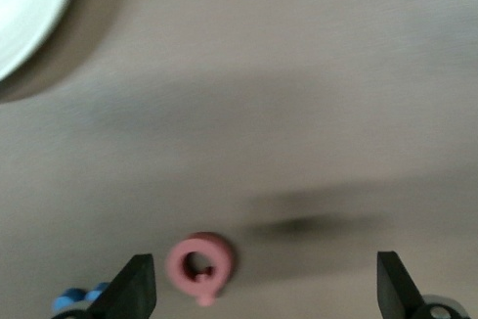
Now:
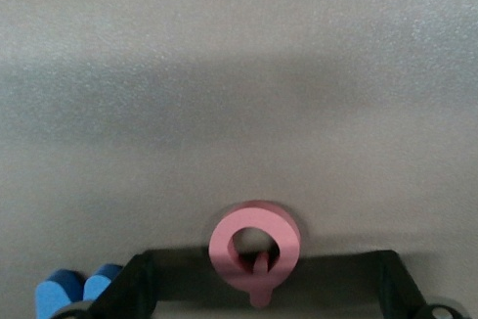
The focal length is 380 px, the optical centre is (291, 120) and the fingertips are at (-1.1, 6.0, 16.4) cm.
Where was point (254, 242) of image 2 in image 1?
[200, 261]
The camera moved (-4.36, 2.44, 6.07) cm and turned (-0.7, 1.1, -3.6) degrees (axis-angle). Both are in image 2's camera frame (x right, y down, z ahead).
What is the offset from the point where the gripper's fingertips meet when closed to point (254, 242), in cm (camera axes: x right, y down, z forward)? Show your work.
In image 1: (200, 261)
Lens distortion: small
Corrected for the turn = (200, 261) rotated by (0.7, -1.1, 3.6) degrees = (184, 250)
Disparity in x = 184 - 254 = -70 px
Pixels from centre = 184 - 291 = -107 px
Depth = (focal length · move right - pixels from centre · move ahead) / disparity = (380 · (-4.36) - (-107) · 6.07) / (-70) = (-1656.8 - (-649.49)) / (-70) = -1007.31 / (-70) = 14.4 cm
Right of the camera = (x - centre x) · depth / focal length = (254 - 291) · 14.4 / 380 = -1.4 cm
Down from the camera = (y - centre y) · depth / focal length = (242 - 120) · 14.4 / 380 = 4.6 cm
From the fingertips = (right, down, depth) - fingertips = (-1.4, 4.6, 14.4) - (-1.1, 6.0, 16.4) = (-0.3, -1.4, -2.0) cm
Between the fingers? maybe
